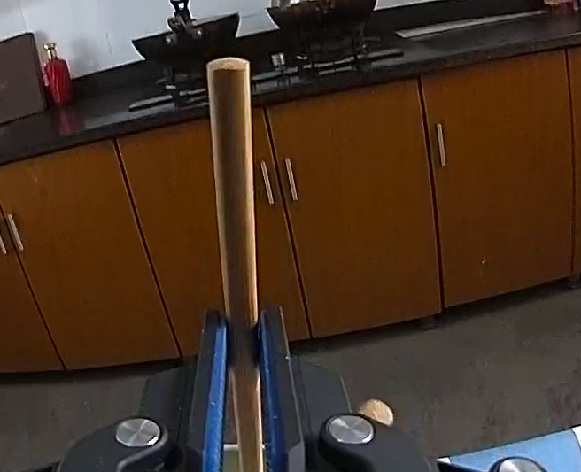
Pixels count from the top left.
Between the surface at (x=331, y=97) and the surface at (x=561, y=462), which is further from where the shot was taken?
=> Depth comparison of the surface at (x=561, y=462) and the surface at (x=331, y=97): the farther is the surface at (x=331, y=97).
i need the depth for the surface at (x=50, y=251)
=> Looking through the camera, the surface at (x=50, y=251) is about 1.40 meters away.
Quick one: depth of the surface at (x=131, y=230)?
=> As far as I can tell, the surface at (x=131, y=230) is 1.38 meters from the camera.
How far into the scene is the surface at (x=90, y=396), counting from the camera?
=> The z-distance from the camera to the surface at (x=90, y=396) is 1.53 meters.
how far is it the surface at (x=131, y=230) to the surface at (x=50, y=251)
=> Going straight from the surface at (x=131, y=230) to the surface at (x=50, y=251) covers 0.25 meters.
